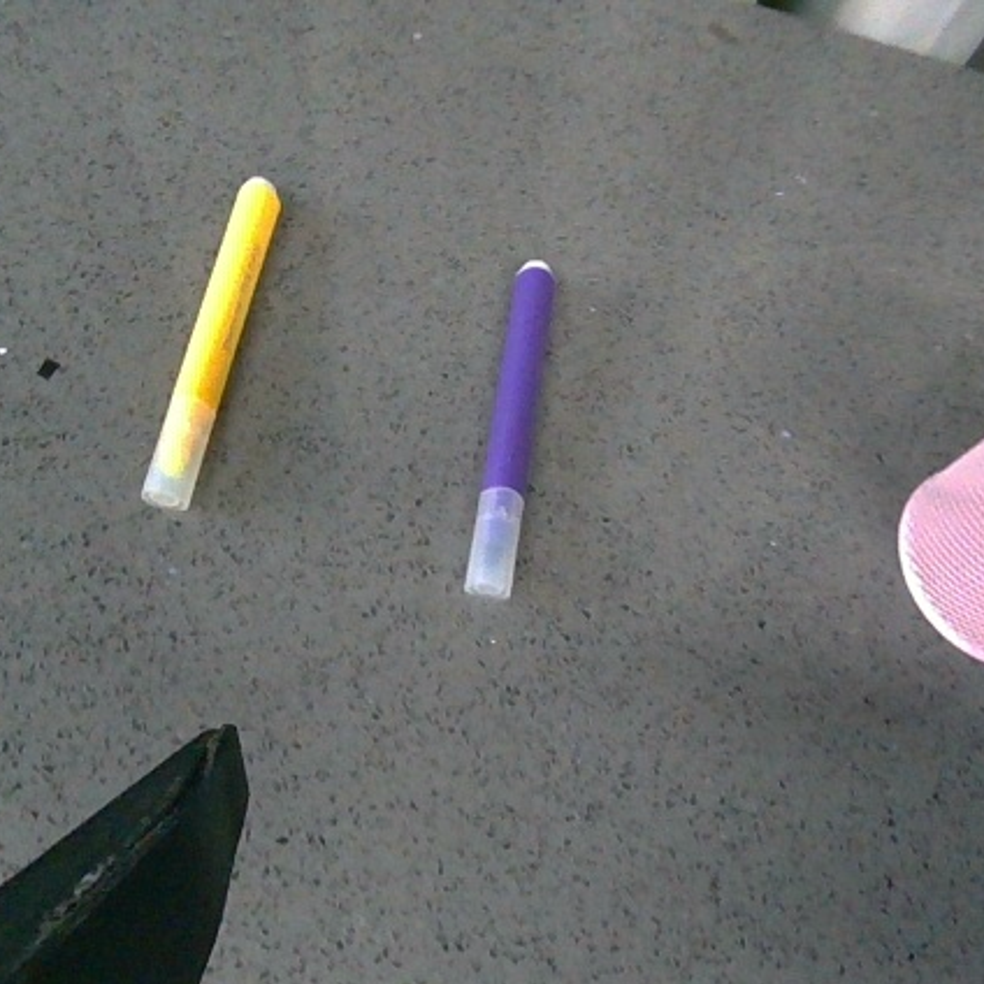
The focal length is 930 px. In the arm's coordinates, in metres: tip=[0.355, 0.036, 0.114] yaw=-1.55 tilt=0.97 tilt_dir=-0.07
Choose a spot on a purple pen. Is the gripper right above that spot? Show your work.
Purple pen: pixel (521, 370)
Spot straight below the gripper: (455, 915)
Gap right in the picture ~ 0.015 m
Gap up in the picture ~ 0.182 m
Picture right, in the arm's axes = (cos(yaw), sin(yaw)) = (cos(-1.55), sin(-1.55)) = (0.021, -1.000)
Picture up, in the arm's axes = (-sin(yaw), cos(yaw)) = (1.000, 0.021)
Move = gap right * picture right + gap up * picture up = 0.015 * (0.021, -1.000) + 0.182 * (1.000, 0.021) = (0.182, -0.011) m
New position = tip + move = (0.355, 0.036) + (0.182, -0.011) = (0.537, 0.025) m
Distance to move = sqrt(0.182**2 + (-0.011)**2) = 0.182 m
Lined up (within 0.02 m)? 0.182 >= 0.02, so no
